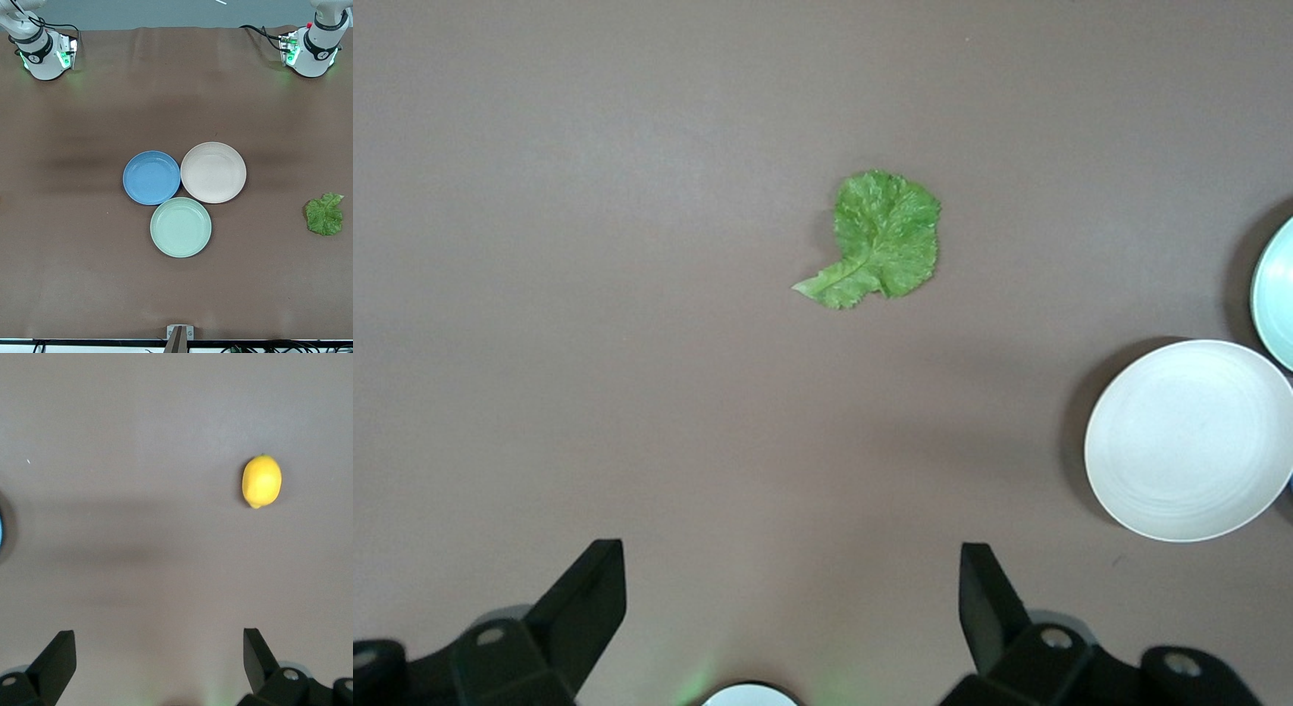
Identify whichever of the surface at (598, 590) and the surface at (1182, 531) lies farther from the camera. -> the surface at (1182, 531)
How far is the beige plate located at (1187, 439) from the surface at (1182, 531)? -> approx. 0.103m
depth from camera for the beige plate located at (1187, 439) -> approx. 0.620m
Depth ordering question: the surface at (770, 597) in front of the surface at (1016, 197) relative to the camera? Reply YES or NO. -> NO
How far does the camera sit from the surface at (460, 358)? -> approx. 0.643m
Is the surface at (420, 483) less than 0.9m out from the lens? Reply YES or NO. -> YES
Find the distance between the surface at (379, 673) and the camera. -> approx. 0.095m
